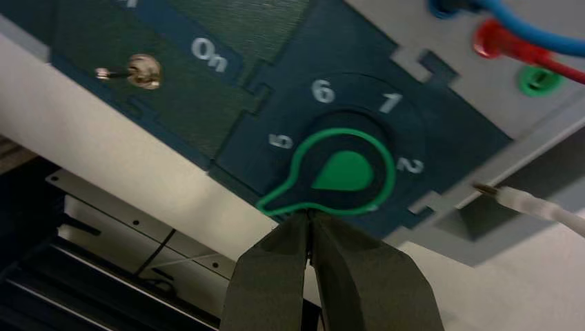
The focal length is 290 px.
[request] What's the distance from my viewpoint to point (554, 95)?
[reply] 11.0 centimeters
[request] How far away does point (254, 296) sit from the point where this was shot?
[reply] 7.0 centimeters
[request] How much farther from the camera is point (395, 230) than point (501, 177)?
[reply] 2.5 centimeters
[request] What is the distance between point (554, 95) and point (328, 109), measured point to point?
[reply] 8.6 centimeters
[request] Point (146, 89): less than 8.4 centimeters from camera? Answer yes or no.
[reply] no
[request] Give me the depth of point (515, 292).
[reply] 26.5 centimeters
